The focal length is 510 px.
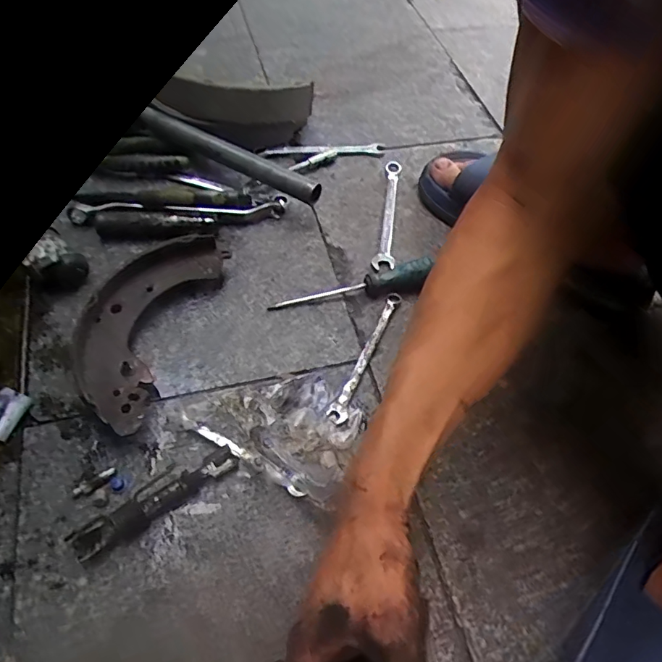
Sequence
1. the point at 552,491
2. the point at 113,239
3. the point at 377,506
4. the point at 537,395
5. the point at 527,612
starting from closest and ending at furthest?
the point at 377,506 → the point at 527,612 → the point at 552,491 → the point at 537,395 → the point at 113,239

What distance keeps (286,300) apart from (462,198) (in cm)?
24.5

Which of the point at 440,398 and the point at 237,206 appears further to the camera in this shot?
the point at 237,206

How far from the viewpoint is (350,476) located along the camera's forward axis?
31.9 centimetres

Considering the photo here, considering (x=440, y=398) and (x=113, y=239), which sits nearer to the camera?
(x=440, y=398)

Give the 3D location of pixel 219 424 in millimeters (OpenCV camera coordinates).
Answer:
(-94, 78, 431)

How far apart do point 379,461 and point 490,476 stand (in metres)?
0.170

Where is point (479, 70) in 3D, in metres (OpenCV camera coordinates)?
(0.230, -0.402, 0.793)

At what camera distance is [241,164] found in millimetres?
588

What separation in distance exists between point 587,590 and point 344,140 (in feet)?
1.839

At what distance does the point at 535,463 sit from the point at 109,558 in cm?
35.3

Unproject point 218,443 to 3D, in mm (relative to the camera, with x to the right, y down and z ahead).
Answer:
(-94, 94, 427)

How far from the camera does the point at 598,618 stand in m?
0.367

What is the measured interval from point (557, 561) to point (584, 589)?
2.5 centimetres

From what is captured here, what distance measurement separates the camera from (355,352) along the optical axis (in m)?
0.491

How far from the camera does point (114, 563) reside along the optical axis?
0.375 meters

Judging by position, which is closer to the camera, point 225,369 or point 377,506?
point 377,506

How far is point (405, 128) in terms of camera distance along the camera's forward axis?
2.296ft

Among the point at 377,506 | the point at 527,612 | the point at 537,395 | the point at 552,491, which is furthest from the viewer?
the point at 537,395

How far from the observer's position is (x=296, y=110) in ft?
2.077

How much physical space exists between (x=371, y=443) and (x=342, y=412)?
5.17 inches

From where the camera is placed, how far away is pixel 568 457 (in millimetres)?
457

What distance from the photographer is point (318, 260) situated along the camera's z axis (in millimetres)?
553
